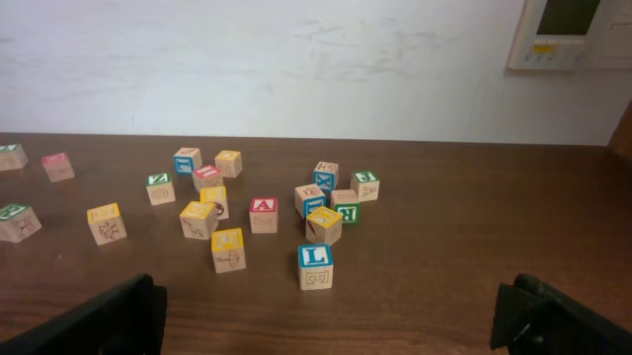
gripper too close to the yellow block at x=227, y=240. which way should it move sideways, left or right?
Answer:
right
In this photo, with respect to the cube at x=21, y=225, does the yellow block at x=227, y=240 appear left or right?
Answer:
right
